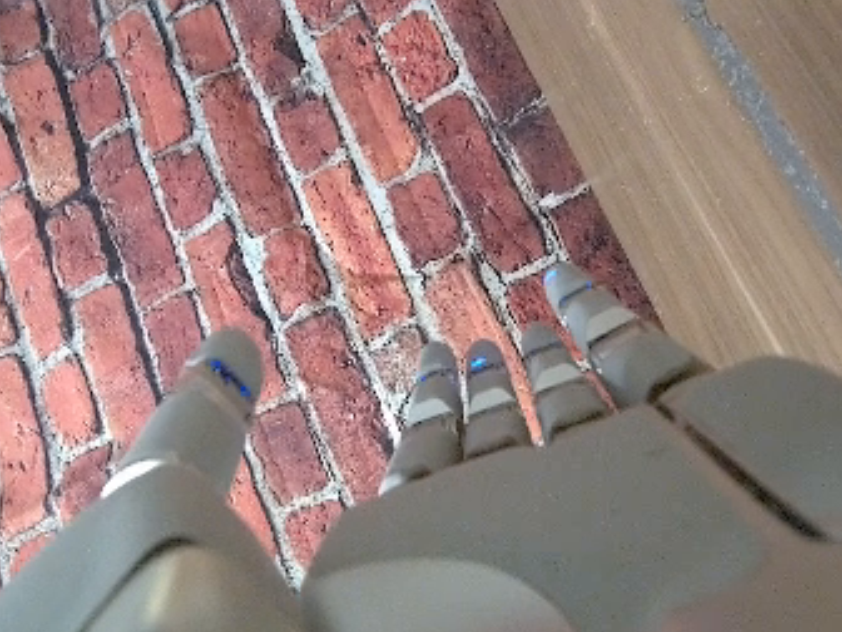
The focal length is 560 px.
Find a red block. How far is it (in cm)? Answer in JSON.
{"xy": [489, 199], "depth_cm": 54.8}
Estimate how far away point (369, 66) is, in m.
0.594
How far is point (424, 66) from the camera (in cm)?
58.2
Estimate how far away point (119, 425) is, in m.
0.565
